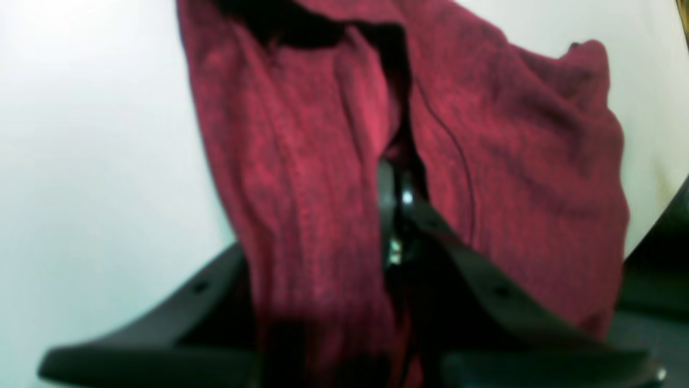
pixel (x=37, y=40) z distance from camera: 0.070 m
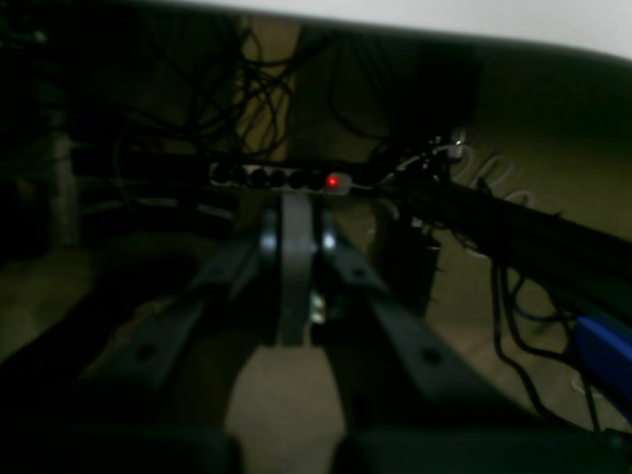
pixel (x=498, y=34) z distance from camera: 0.110 m
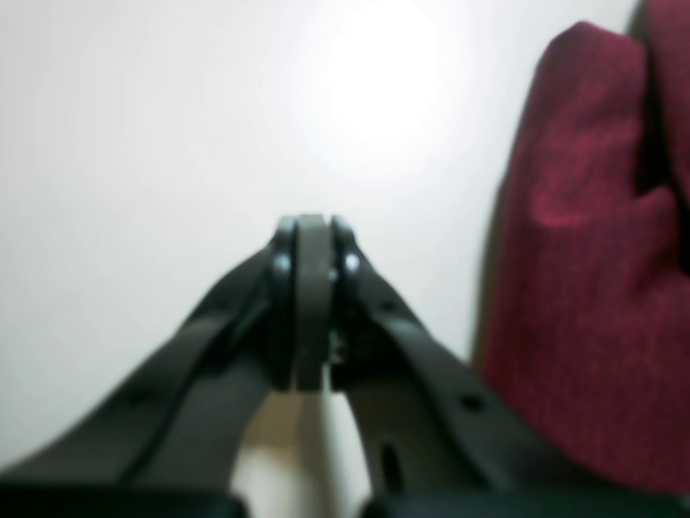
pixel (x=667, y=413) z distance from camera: 0.122 m
